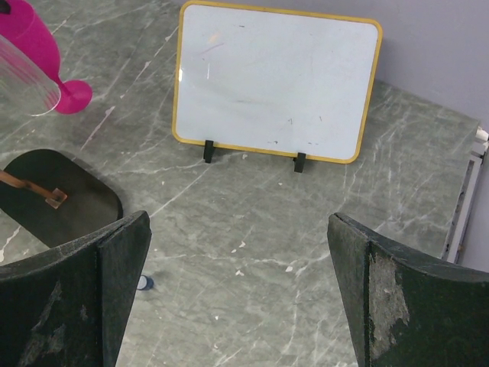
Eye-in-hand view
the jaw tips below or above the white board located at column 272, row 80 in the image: Below.
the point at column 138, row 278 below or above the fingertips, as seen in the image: Below.
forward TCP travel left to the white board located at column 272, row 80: 32.6 cm.
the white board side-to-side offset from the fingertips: 3.6 cm right.
